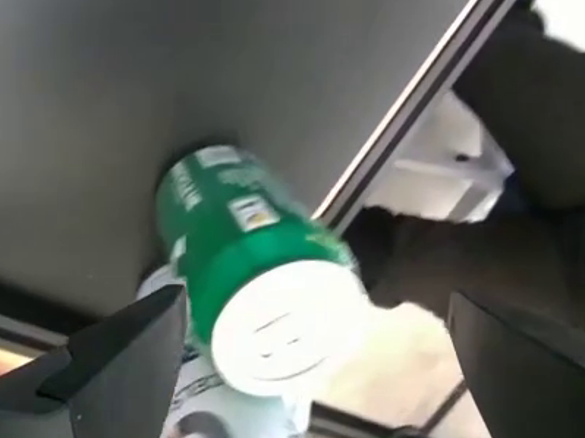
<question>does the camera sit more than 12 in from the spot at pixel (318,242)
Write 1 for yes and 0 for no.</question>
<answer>0</answer>
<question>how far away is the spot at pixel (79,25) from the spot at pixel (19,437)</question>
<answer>8.1 in</answer>
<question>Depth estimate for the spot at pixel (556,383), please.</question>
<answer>2.8 in</answer>
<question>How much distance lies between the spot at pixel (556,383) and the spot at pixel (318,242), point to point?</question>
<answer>3.9 in</answer>
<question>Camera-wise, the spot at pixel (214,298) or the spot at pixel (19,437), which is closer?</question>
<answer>the spot at pixel (19,437)</answer>
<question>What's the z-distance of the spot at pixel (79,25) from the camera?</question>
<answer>8.2 in</answer>
